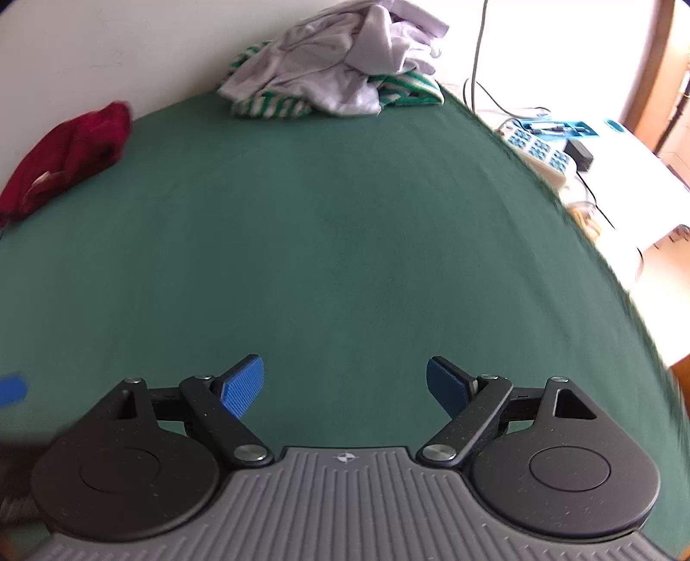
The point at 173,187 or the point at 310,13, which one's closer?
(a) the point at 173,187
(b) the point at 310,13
(a) the point at 173,187
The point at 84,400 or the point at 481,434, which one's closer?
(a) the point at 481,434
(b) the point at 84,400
(a) the point at 481,434
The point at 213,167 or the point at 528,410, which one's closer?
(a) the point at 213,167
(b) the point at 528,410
(b) the point at 528,410
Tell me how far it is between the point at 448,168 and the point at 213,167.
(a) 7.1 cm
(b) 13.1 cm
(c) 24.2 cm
(c) 24.2 cm
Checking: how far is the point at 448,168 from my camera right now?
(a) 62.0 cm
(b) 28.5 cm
(b) 28.5 cm
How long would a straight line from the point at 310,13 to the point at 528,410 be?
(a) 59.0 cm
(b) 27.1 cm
(a) 59.0 cm
